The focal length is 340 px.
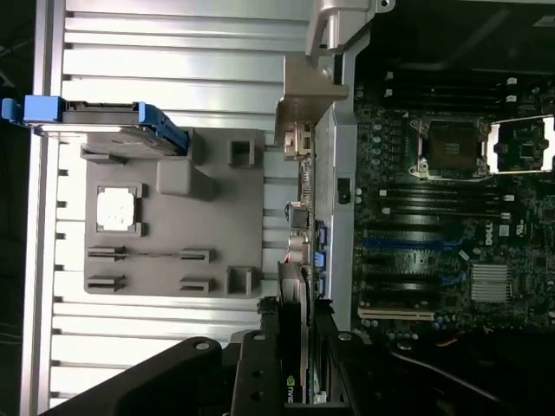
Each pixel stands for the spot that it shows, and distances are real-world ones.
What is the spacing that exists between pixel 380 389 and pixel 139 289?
38.8 cm

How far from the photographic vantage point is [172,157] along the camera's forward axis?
0.379 m

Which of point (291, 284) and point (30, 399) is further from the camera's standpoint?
point (30, 399)

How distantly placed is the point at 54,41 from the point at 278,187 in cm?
33.8

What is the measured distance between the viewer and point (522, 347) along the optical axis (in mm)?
373

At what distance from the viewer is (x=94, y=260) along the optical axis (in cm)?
39.0

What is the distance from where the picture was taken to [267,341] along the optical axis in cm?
10.9

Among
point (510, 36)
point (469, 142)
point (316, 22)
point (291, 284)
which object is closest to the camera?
point (291, 284)

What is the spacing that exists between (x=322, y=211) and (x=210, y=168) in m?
0.188

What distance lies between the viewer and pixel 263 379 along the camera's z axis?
84 mm

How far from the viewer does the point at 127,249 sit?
16.24 inches

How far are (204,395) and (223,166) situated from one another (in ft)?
1.120

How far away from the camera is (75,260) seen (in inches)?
16.67

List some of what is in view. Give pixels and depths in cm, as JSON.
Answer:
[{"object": "gpu", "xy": [292, 290], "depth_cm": 15.0}]

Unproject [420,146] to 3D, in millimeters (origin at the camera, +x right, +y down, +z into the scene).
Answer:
(169, -78, 400)

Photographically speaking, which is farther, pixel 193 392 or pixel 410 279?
pixel 410 279

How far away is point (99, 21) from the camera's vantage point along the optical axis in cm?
42.7

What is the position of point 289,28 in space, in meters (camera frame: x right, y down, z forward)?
(0.016, -0.229, 0.422)
